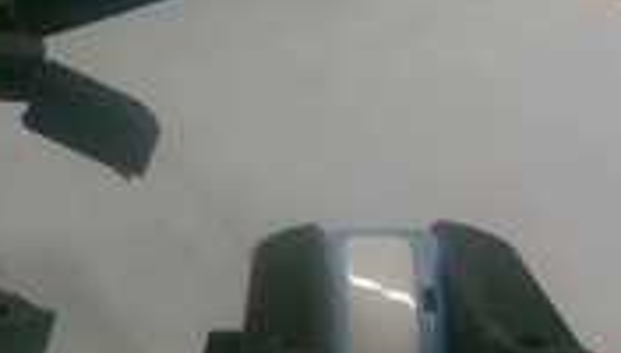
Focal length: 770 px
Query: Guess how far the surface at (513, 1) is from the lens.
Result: 0.487 m
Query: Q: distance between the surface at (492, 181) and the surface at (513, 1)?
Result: 0.191 m
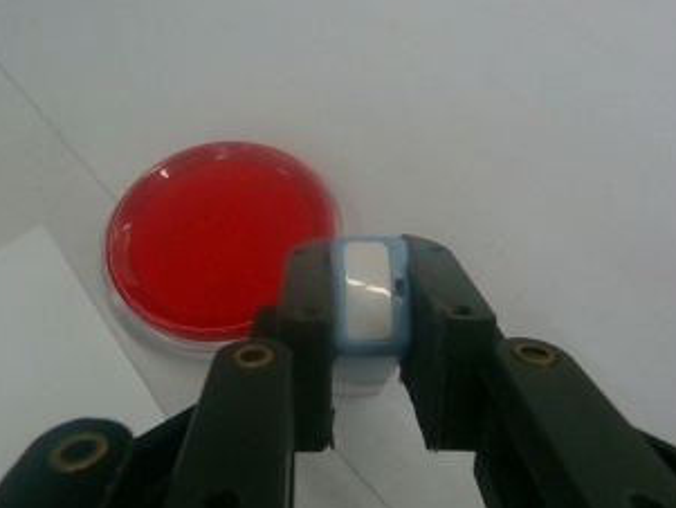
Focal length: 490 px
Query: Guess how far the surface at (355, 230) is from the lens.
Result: 0.177 m
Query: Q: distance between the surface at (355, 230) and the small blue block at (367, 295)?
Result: 0.088 m
